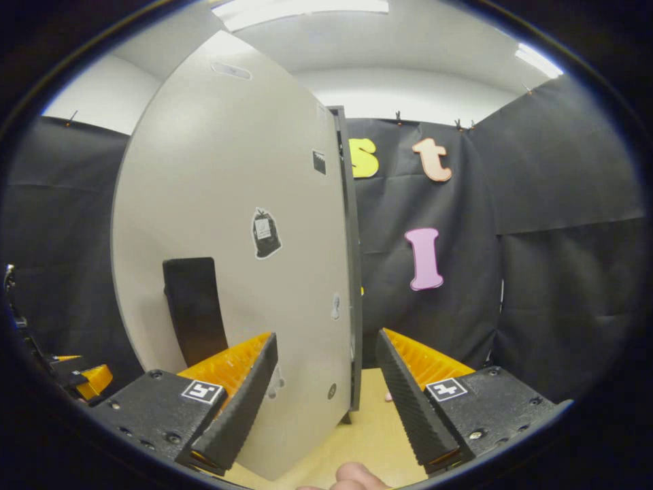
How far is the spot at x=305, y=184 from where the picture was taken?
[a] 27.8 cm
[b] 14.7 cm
[a]
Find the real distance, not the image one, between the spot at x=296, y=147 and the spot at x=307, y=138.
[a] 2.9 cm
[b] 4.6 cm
[b]
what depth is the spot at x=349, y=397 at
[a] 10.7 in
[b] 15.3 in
[b]
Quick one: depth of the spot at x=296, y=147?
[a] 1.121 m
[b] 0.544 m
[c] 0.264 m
[c]
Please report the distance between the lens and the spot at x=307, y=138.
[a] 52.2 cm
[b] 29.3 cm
[b]
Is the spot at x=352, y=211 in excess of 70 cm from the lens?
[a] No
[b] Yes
[a]
